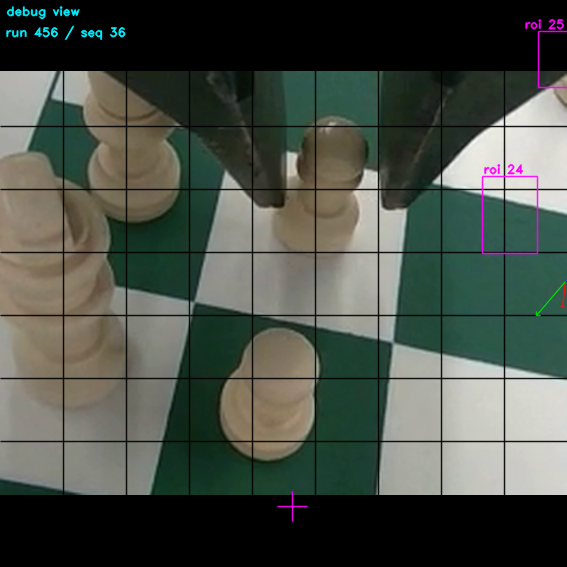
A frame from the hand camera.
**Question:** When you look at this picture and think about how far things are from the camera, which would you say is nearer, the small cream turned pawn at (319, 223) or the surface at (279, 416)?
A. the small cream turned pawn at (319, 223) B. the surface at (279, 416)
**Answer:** B

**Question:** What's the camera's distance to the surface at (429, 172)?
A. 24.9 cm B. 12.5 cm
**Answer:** B

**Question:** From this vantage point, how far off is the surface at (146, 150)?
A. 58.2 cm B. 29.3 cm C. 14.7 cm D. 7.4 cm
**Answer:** C

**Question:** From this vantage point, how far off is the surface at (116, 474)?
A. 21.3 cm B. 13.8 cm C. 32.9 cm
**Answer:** B

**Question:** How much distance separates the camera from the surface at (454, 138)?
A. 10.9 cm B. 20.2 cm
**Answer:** A

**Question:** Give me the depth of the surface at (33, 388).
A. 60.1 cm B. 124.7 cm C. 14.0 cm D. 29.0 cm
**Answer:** C

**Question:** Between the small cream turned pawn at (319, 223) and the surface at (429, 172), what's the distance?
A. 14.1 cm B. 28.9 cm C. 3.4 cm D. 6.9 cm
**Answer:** C

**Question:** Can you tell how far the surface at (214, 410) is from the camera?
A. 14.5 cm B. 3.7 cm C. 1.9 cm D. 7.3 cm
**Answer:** A

